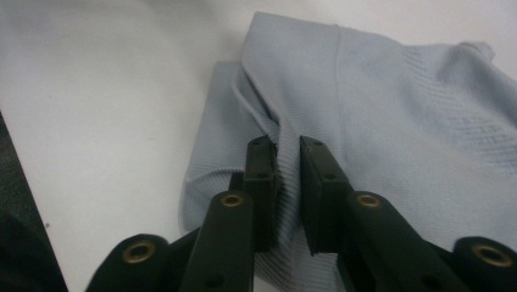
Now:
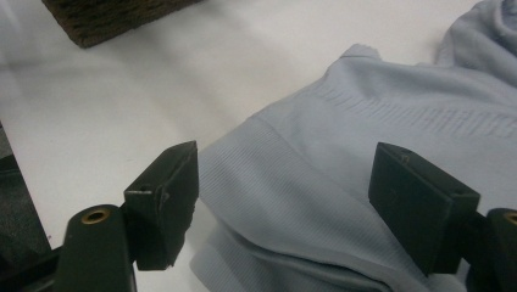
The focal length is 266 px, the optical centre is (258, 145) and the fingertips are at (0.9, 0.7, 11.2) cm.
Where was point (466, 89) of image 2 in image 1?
out of view
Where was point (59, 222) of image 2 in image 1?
[61, 206]
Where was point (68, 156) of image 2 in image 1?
[73, 120]
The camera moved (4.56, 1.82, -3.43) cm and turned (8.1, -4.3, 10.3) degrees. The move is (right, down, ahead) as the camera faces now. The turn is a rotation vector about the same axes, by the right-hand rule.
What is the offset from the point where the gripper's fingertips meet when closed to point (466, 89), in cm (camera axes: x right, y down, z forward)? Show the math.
In image 1: out of view, so can't triangulate
Depth by eye ≈ 18.0 cm
Right of the camera ≈ 14.3 cm
Down from the camera ≈ -3.9 cm
Offset = (right, down, depth) - fingertips = (14.3, -3.9, 18.0) - (0.9, 0.7, 11.2) = (13.4, -4.6, 6.8) cm
Is that point where the fingertips would close? no
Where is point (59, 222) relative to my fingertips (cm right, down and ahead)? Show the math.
In image 1: (61, 206)
Lens distortion: small
Corrected for the turn = (61, 206) rotated by (-8.1, 4.3, -10.3) degrees = (98, 276)
Disparity in y = 276 - 222 = 54 px
Pixels from centre = 276 - 145 = 131 px
Depth = (focal length · move down - pixels from centre · move ahead) / disparity = (266 · 1.82 - 131 · (-3.43)) / 54 = (484.12 - (-449.33)) / 54 = 933.45 / 54 = 17.3 cm
Right of the camera ≈ -13.1 cm
Down from the camera ≈ 5.0 cm
Offset = (right, down, depth) - fingertips = (-13.1, 5.0, 17.3) - (0.9, 0.7, 11.2) = (-14.0, 4.3, 6.1) cm
Is that point where the fingertips would close? no
